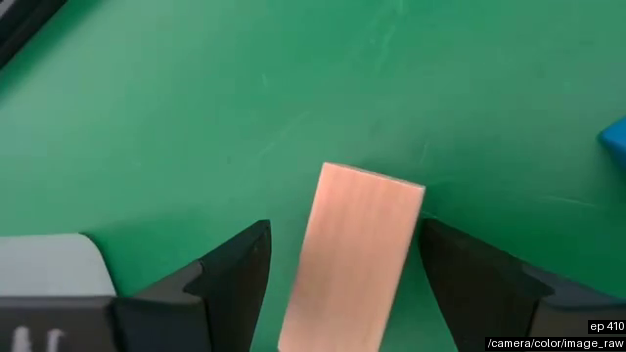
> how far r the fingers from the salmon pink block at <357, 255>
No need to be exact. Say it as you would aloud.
two centimetres
